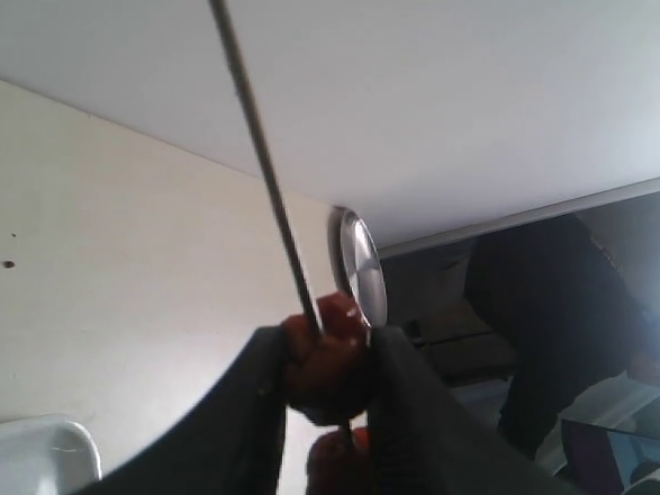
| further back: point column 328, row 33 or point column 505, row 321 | Point column 505, row 321. |
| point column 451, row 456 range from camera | 7.3 centimetres. |
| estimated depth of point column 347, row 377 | 11.2 centimetres. |
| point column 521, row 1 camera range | 36.2 centimetres. |
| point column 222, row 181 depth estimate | 54.3 centimetres. |
